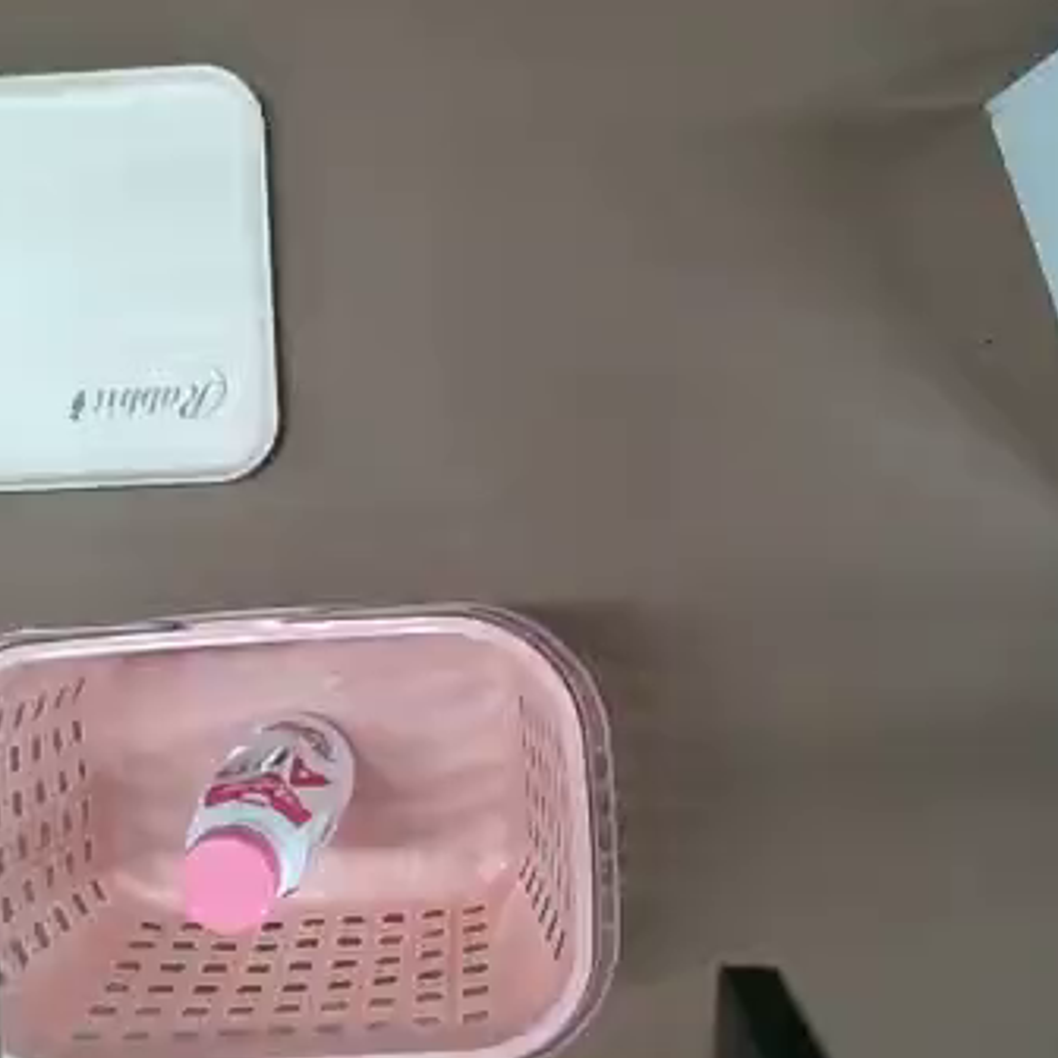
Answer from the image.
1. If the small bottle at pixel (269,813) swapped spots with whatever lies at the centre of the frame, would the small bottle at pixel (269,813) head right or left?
Right.
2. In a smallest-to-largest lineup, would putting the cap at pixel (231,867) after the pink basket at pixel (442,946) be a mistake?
Yes.
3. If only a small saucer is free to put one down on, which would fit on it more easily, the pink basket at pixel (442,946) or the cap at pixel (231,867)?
The cap.
